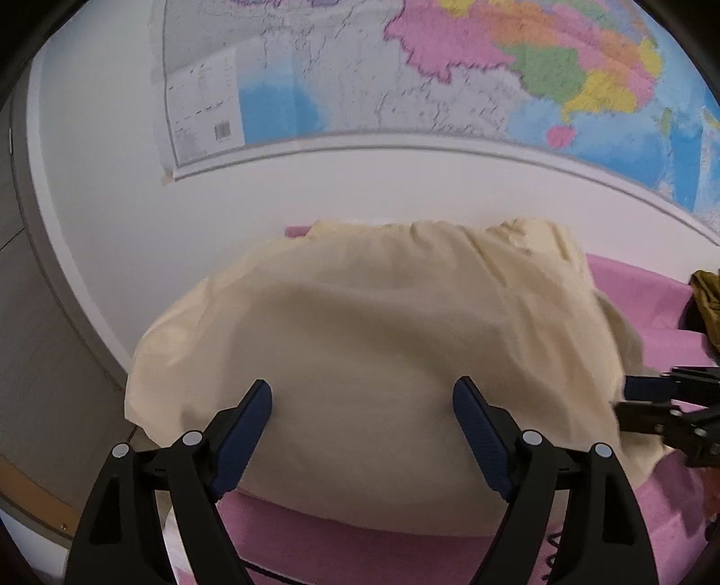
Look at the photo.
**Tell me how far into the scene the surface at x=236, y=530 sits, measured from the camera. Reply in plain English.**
From where the picture was taken, the surface at x=236, y=530 is about 11.2 cm away.

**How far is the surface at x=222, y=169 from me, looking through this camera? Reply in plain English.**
The surface at x=222, y=169 appears at a camera distance of 30.1 cm.

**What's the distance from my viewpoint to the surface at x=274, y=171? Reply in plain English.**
From the lens, the surface at x=274, y=171 is about 29.3 cm away.

